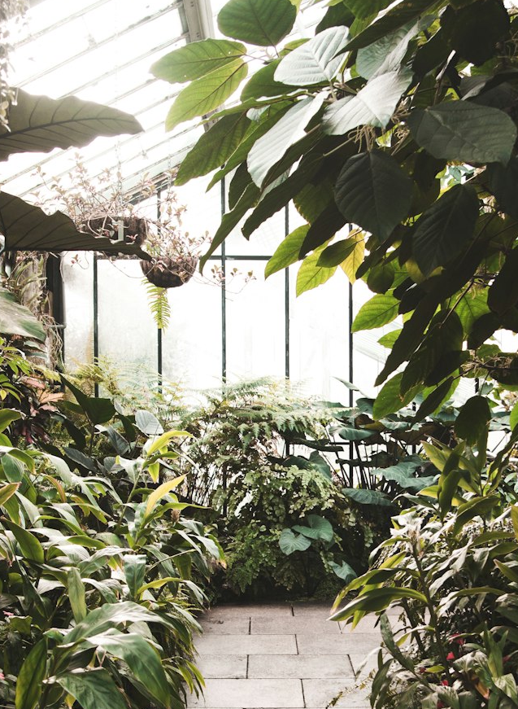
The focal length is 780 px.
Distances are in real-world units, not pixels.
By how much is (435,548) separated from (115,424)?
2.49m

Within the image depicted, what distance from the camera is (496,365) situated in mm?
936

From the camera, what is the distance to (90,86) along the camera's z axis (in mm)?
4885

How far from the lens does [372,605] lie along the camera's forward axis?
232 centimetres

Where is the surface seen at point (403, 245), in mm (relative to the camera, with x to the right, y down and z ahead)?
(125, -94, 678)

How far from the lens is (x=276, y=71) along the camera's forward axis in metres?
0.52

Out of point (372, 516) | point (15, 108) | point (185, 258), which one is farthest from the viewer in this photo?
point (372, 516)

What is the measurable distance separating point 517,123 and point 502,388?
44cm

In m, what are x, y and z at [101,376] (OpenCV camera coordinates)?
(-1.21, 0.17, 6.02)

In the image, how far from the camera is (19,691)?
1358 millimetres

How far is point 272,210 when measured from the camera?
538 mm

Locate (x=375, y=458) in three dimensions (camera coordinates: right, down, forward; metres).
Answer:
(0.95, 0.85, 6.35)

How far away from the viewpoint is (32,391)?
3.93 metres

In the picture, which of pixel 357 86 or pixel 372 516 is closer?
pixel 357 86

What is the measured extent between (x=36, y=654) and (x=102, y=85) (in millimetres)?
4291

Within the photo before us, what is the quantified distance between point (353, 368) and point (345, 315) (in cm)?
50

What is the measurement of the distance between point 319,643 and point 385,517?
2112 millimetres

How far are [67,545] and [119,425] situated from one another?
288 centimetres

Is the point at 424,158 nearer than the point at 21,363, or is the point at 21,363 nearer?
the point at 424,158

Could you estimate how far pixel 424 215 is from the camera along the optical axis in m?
0.54

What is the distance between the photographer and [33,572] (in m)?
1.96

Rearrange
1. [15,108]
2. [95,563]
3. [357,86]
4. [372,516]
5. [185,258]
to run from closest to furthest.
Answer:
[357,86] → [95,563] → [15,108] → [185,258] → [372,516]
